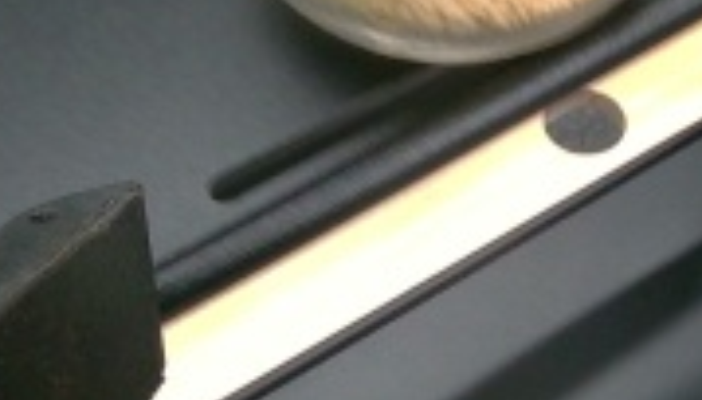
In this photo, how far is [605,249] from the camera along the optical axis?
414 millimetres

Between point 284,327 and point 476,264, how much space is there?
98 millimetres

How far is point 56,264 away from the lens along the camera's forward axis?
0.255 feet

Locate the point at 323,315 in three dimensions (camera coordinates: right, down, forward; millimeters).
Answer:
(-12, 56, 424)

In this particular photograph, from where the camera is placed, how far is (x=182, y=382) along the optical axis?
417mm

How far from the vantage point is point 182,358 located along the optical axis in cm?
42.3

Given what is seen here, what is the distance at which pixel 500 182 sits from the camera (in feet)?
1.476

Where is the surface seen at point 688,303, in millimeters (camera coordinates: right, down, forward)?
(161, 50, 391)

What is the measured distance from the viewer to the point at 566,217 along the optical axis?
1.401ft

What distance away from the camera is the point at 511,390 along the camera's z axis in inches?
15.15

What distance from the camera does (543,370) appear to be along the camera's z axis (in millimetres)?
387

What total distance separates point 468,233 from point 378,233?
0.153 feet

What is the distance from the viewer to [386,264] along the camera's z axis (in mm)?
434

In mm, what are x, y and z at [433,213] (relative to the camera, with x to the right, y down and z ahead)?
(44, 7, 446)
